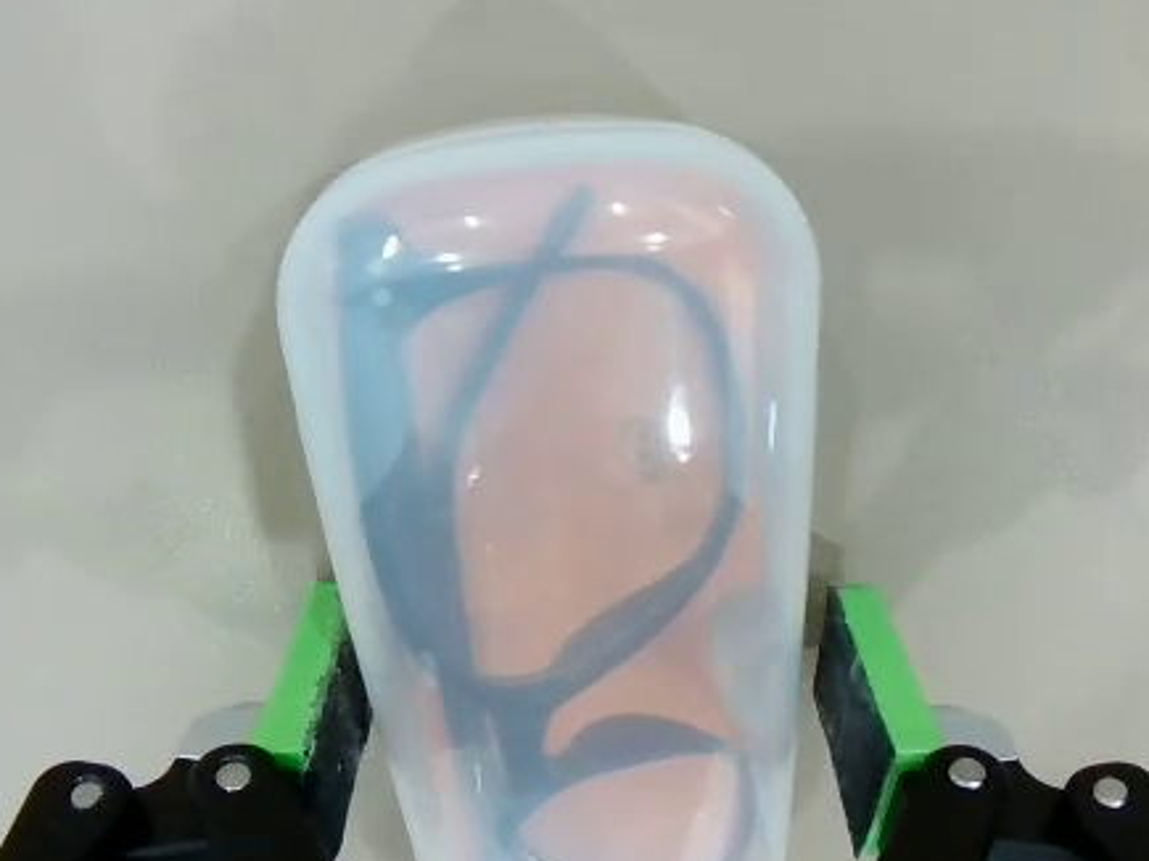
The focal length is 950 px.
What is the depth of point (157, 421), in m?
0.130
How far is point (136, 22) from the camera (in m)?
0.107
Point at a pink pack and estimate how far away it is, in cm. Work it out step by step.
Pixel: (563, 505)
Edges: (328, 541), (804, 541)
Apparent size = 804 − 328 = 476 px
Actual size ≈ 6.3 cm
Depth = focal length × actual size / apparent size = 950 × 6.3 / 476 = 12.6 cm
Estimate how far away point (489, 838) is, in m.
0.134
